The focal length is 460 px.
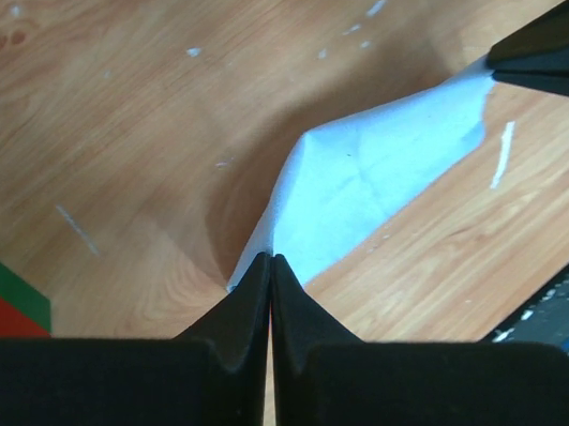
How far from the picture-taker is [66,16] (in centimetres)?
12.8

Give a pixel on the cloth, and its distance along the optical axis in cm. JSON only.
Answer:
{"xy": [364, 166], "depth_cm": 18.4}

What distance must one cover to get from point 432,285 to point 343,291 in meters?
0.056

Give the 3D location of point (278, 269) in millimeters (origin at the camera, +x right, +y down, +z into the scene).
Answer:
(-2, 15, 125)

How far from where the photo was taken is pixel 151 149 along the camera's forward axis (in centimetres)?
15.4

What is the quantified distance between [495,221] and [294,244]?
0.408 ft

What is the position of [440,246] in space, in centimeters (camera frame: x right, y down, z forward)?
(7.9, 1.7, 23.7)

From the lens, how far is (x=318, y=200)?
0.183m

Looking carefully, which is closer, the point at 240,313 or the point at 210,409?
the point at 210,409

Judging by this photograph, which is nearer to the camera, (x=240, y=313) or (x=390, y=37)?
(x=240, y=313)

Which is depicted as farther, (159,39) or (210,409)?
(159,39)

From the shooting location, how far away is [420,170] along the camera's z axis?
0.200m

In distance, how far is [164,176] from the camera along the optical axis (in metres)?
0.160

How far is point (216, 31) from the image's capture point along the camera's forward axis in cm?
14.8

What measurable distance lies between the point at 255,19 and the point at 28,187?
91 millimetres

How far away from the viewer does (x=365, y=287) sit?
0.225 meters

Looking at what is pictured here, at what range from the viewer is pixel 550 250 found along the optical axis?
0.925ft
